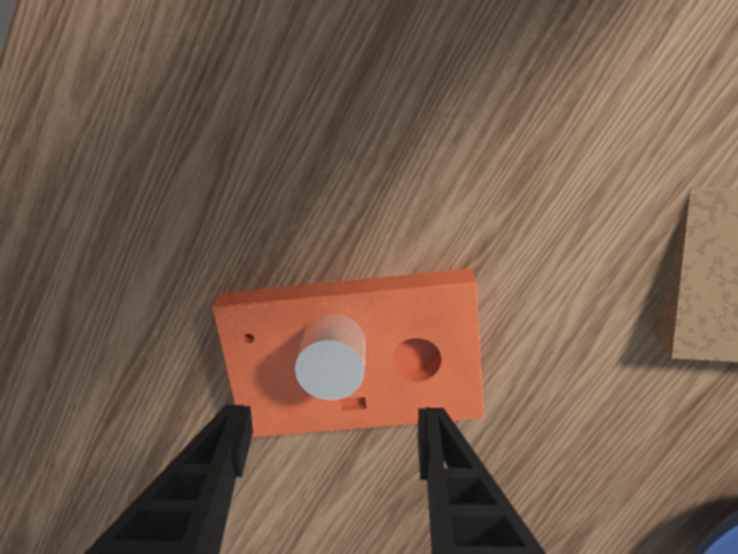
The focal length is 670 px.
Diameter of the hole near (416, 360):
2cm
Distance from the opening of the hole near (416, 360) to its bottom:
1cm
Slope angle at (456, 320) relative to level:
0°
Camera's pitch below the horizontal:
67°
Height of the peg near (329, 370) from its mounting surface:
2cm
